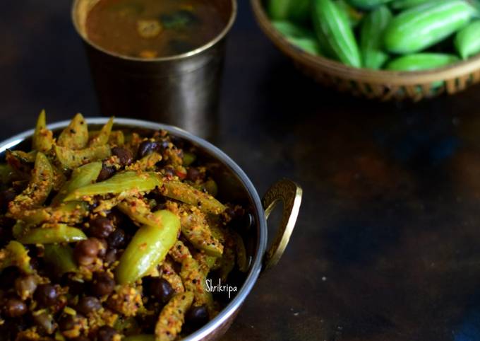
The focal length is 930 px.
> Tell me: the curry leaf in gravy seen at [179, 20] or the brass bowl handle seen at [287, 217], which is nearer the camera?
The brass bowl handle is closest.
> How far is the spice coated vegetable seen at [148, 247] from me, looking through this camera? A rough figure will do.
About 38 cm from the camera.
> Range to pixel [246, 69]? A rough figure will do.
About 59 cm.
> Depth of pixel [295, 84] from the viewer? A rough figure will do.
58 cm, roughly.
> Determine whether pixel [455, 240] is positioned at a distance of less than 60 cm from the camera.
yes
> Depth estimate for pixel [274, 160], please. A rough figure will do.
About 53 cm from the camera.
